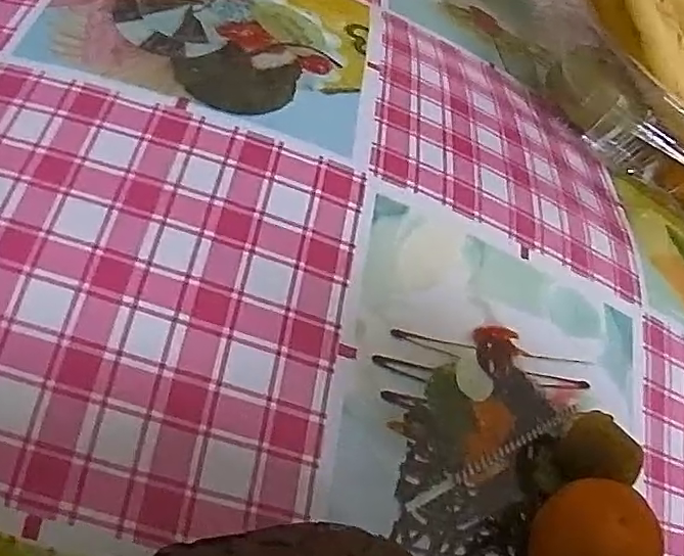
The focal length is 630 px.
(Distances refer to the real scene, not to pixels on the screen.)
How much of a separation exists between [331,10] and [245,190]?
0.390 ft

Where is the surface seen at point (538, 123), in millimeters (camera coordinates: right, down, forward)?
(93, -76, 283)

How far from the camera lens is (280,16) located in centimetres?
23.4

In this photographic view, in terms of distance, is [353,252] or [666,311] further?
[666,311]

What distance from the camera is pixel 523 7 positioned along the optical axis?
36.6 cm

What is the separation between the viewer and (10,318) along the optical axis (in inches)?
5.23

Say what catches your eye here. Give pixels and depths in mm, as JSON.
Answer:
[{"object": "table", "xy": [106, 261], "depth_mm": 151}]

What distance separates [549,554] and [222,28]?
0.200 metres

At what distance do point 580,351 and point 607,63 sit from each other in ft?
0.457

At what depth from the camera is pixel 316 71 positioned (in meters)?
0.223

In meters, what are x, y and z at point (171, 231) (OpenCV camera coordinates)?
(-0.045, -0.013, 0.163)

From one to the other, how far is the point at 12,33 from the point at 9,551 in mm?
161

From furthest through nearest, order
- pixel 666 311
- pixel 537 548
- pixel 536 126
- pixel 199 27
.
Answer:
pixel 536 126, pixel 666 311, pixel 199 27, pixel 537 548

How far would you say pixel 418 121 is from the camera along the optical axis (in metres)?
0.231

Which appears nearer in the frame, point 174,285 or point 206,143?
point 174,285

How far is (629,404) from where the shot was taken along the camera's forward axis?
212mm

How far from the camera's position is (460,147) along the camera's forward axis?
23.3 cm

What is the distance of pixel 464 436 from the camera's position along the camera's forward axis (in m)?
0.172
